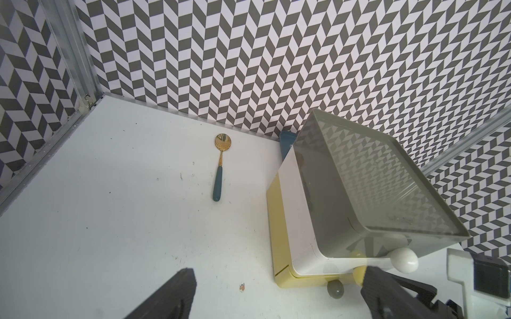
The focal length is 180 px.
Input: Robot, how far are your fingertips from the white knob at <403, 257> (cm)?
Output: About 21.1 cm.
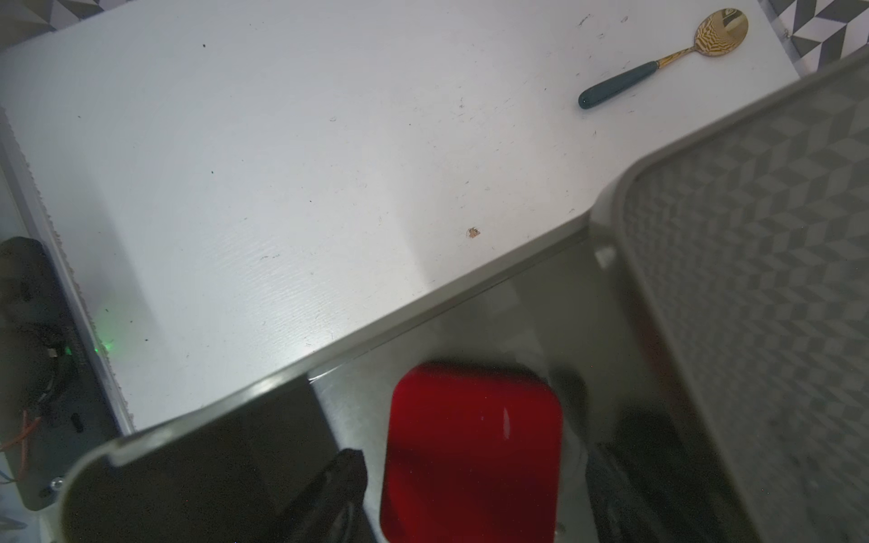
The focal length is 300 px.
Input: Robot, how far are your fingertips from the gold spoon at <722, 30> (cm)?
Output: About 43.5 cm.
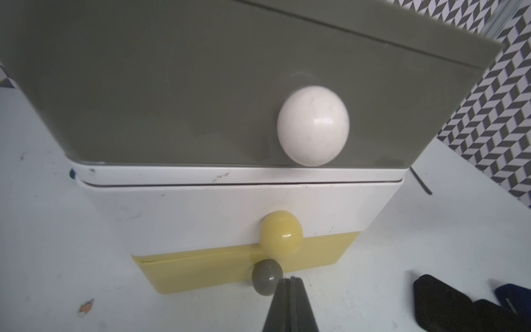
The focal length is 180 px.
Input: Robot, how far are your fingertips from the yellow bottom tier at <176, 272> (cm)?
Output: About 10.7 cm.
